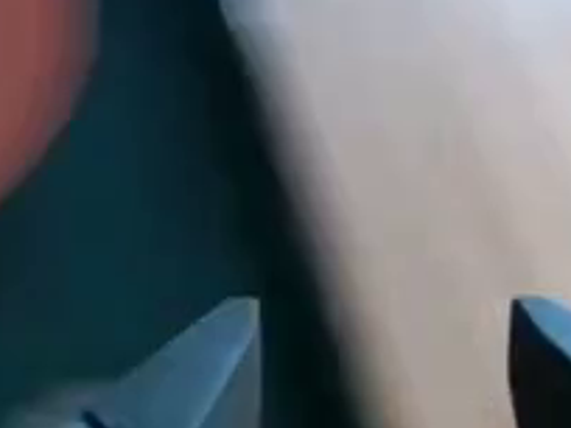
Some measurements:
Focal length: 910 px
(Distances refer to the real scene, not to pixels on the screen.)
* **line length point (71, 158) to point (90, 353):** 7.6 cm
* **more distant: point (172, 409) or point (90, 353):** point (90, 353)
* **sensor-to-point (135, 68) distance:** 36.8 cm
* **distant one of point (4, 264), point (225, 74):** point (225, 74)
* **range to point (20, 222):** 31.9 cm
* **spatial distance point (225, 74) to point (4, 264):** 12.3 cm
